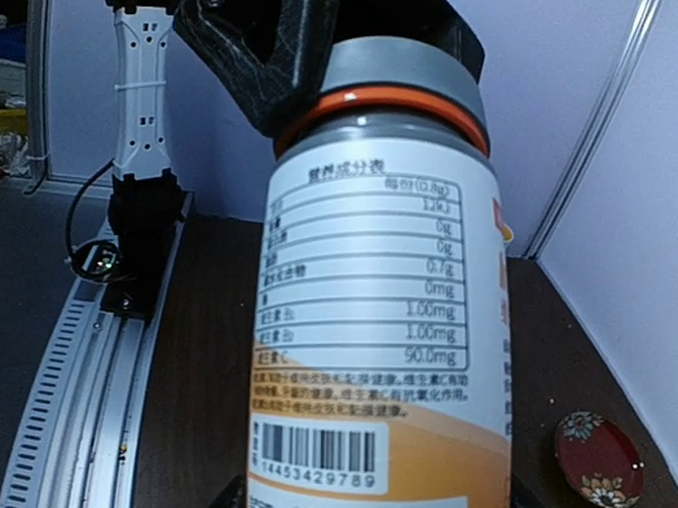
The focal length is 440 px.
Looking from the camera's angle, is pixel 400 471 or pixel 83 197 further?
pixel 83 197

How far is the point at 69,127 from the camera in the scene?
2.069 feet

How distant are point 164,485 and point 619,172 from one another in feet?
2.831

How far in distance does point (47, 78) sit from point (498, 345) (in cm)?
77.5

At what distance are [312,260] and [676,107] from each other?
2.675 feet

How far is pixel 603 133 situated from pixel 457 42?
0.805 metres

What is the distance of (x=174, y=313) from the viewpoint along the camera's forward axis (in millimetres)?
521

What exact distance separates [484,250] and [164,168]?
0.468 meters

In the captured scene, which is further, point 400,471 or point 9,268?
point 9,268

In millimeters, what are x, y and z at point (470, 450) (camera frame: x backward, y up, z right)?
(-63, -32, 21)

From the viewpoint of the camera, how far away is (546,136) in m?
0.775

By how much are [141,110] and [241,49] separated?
0.399 metres

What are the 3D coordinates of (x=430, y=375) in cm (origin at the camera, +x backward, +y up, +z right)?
(-6.5, -1.9, 1.4)

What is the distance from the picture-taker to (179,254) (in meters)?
0.614

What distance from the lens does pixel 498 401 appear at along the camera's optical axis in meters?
0.070

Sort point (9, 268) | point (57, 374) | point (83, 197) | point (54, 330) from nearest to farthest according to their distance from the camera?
point (57, 374)
point (54, 330)
point (9, 268)
point (83, 197)

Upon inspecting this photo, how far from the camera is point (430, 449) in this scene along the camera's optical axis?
0.201 ft

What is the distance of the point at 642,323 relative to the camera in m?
0.615

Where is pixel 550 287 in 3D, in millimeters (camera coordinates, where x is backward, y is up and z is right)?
(-808, -67, 423)

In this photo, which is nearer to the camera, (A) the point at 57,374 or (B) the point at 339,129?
(B) the point at 339,129

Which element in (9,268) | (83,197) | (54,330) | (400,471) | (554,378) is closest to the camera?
(400,471)

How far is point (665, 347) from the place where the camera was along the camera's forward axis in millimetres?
560

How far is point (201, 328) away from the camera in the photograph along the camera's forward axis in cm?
51.5
